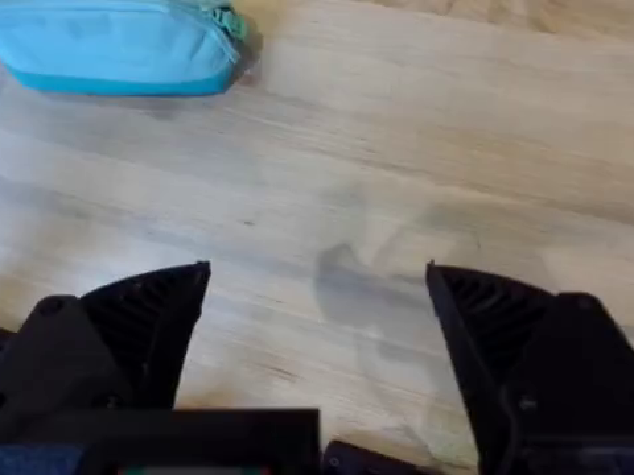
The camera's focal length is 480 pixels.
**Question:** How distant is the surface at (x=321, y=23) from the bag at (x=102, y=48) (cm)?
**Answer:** ~18.6 cm

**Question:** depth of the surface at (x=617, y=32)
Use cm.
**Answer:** I'd say 38.3 cm.

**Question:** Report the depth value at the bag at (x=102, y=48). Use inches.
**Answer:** The depth is 15.4 in.

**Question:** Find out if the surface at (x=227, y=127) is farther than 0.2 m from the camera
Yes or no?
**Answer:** yes

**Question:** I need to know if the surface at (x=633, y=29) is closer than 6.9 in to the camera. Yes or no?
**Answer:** no

